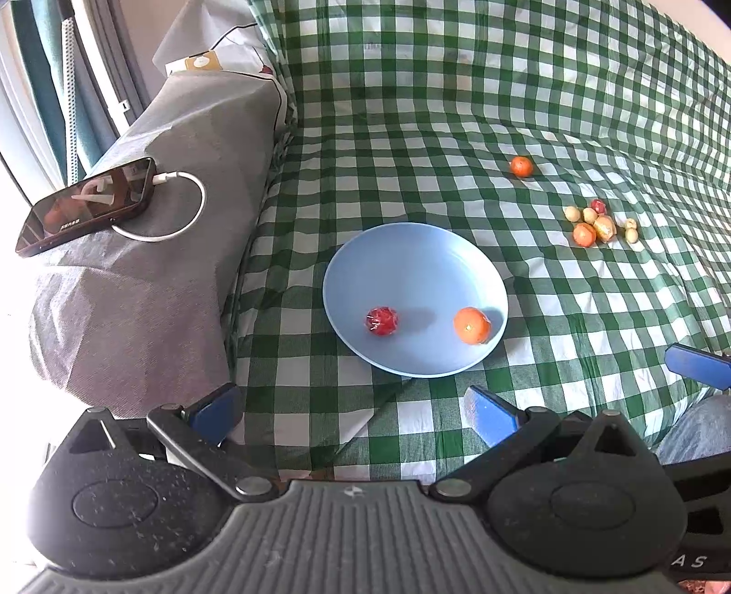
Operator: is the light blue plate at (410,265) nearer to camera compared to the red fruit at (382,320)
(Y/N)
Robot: N
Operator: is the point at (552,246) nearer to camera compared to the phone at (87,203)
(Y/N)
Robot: N
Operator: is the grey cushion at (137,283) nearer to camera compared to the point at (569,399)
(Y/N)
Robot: Y
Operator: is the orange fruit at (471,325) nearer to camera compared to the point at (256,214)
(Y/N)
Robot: Y
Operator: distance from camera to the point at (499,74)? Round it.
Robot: ~51 cm
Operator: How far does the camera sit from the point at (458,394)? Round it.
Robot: ~30 cm
